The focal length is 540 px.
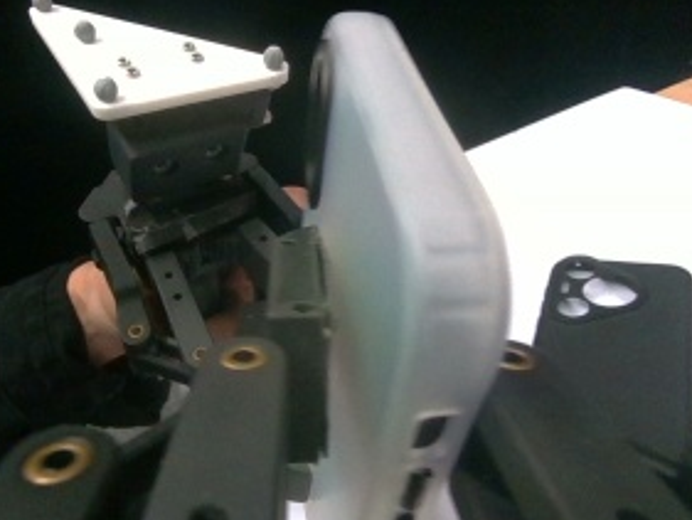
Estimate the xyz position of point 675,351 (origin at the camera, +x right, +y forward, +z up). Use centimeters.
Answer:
(17.1, 29.8, -4.7)

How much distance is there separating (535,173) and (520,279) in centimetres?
14.5

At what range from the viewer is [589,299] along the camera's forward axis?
341mm

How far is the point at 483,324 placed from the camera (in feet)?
0.207

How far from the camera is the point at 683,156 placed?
0.453 m

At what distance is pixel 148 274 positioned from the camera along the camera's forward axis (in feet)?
0.606

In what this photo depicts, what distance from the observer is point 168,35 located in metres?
0.166

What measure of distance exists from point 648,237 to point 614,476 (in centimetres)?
37.5

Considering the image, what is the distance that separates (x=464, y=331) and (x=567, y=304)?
0.306 meters

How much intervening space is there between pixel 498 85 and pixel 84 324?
1167 millimetres

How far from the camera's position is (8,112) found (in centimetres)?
84.4

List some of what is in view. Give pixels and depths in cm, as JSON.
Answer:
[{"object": "black phone case", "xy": [619, 346], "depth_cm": 30.9}]

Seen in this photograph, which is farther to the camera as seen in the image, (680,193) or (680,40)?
(680,40)

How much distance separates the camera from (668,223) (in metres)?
0.394

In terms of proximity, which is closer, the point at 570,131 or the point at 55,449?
the point at 55,449

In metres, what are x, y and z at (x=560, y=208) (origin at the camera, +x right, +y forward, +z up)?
(0.168, 0.440, 0.041)

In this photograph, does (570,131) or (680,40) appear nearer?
(570,131)

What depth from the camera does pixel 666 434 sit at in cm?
26.4
